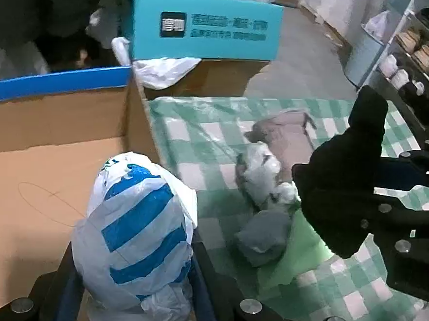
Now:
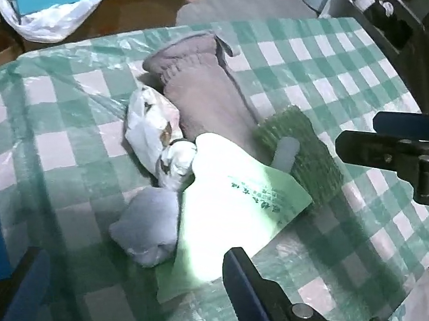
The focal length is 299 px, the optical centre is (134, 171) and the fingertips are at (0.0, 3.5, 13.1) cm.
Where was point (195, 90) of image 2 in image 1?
[290, 150]
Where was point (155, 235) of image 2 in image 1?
[273, 240]
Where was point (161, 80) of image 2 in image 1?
[265, 139]
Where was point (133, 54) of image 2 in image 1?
[241, 115]
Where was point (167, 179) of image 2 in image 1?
[273, 206]
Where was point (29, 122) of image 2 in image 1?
[171, 152]
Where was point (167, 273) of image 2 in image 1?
[269, 272]
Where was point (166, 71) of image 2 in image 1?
[270, 133]
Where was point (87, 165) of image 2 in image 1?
[213, 191]
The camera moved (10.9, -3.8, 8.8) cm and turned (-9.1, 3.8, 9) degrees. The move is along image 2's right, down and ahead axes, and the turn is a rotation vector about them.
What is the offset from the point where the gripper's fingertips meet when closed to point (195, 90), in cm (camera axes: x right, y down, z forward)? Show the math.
In image 1: (290, 150)
Lens distortion: too large to triangulate
Depth ≈ 24.6 cm
Right of the camera ≈ 5.2 cm
Down from the camera ≈ -7.0 cm
From the fingertips = (right, down, depth) - fingertips = (5.2, -7.0, 24.6) - (0.0, 3.5, 13.1) = (5.2, -10.5, 11.5) cm
Between the fingers? no
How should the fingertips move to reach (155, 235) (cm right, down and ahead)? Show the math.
In image 1: (273, 240)
Lens distortion: too large to triangulate
Depth ≈ 18.6 cm
Right of the camera ≈ 1.4 cm
Down from the camera ≈ 4.1 cm
From the fingertips = (right, down, depth) - fingertips = (1.4, 4.1, 18.6) - (0.0, 3.5, 13.1) = (1.4, 0.6, 5.5) cm
Between the fingers? no
